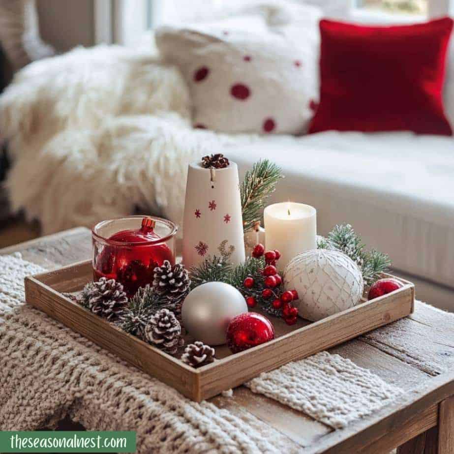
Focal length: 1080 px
I'm about to grab the red ornament in glass jar located at 132,249. How wide is it?
=> 0.13 m
Give me the width of the white pillow with red polka dot located at 247,73, please.
=> 0.40 m
Check whether the white ceramic tree candle located at 212,215 measures more than 0.1 m from side to side. True or false?
=> false
Roughly how long would you say the wooden tray is?
=> 0.52 m
what is distance between the red ornament in glass jar located at 132,249 and the wooden tray located at 226,363
=> 0.25 m
